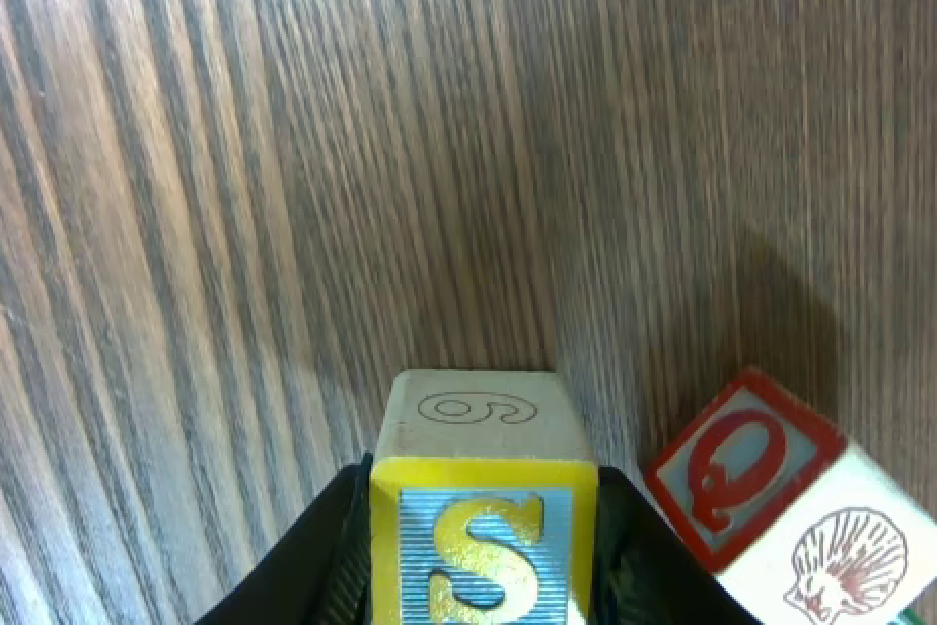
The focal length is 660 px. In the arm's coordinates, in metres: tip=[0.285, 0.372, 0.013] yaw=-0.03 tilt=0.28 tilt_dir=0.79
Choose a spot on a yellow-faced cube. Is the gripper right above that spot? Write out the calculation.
Yellow-faced cube: pixel (483, 479)
Where the gripper would land: (483, 499)
Error right in the image ≈ -0.001 m
Error up in the image ≈ 0.009 m
Image right, in the arm's axes = (cos(yaw), sin(yaw)) = (cos(-0.03), sin(-0.03)) = (1.000, -0.030)
Image up, in the arm's axes = (-sin(yaw), cos(yaw)) = (0.030, 1.000)
Move = error right × image right + error up × image up = -0.001 × (1.000, -0.030) + 0.009 × (0.030, 1.000) = (-0.001, 0.009) m
Goal = tip + move = (0.285, 0.372) + (-0.001, 0.009) = (0.284, 0.381) m
Length of the move = √((-0.001)² + 0.009²) = 0.009 m
Lined up (within 0.02 m)? 0.009 < 0.02, so yes
